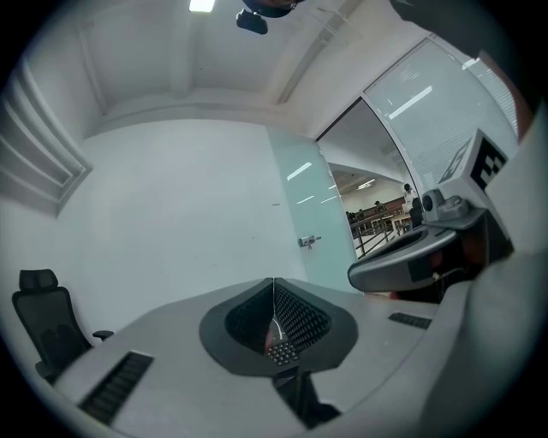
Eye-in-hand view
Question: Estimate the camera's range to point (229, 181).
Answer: About 44 inches.

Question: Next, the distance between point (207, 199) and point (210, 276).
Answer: About 24 inches.

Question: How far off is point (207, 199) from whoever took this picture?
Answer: About 39 inches.

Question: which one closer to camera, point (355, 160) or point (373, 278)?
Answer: Point (373, 278).

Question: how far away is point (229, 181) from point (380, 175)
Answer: About 182 inches.

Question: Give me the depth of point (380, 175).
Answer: About 134 inches.

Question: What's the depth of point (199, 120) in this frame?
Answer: About 44 inches.

